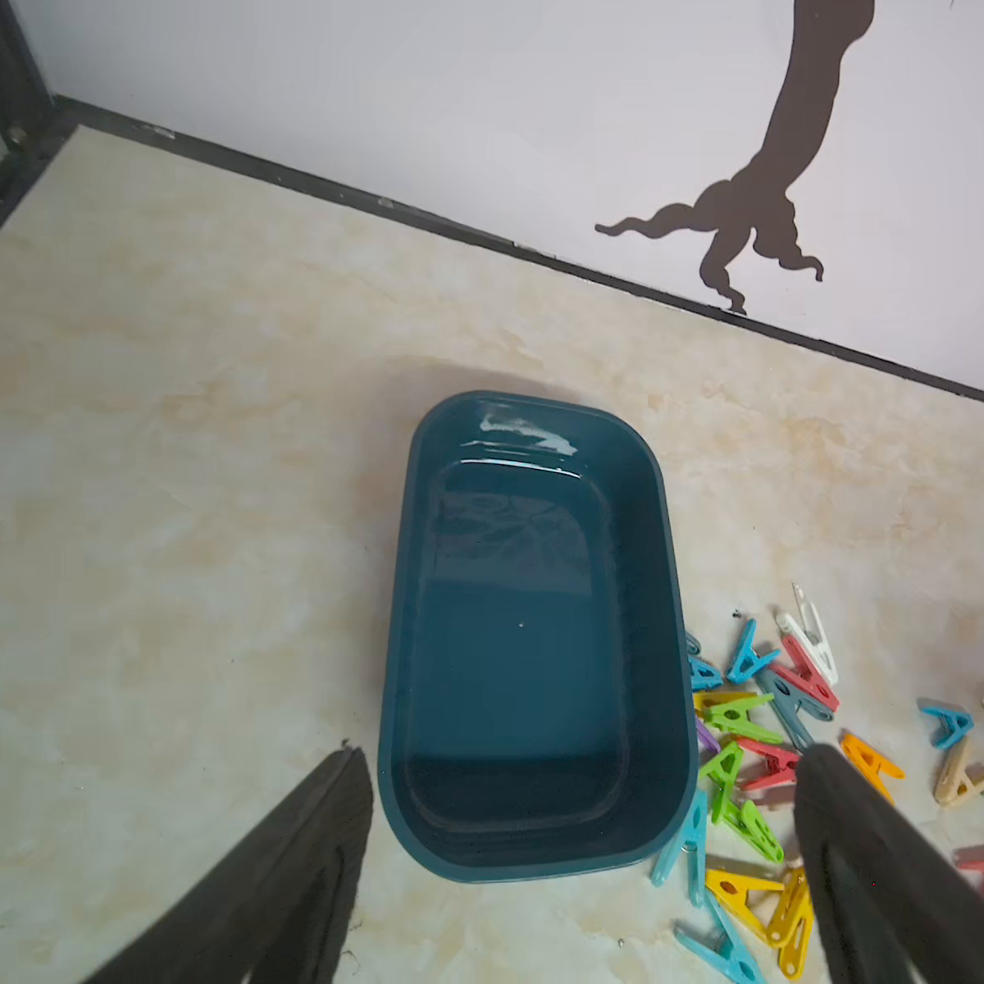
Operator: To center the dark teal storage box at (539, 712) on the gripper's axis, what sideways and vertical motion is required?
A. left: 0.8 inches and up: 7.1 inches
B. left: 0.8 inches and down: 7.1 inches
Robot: B. left: 0.8 inches and down: 7.1 inches
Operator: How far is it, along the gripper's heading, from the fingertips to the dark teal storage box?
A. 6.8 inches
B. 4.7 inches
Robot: A. 6.8 inches
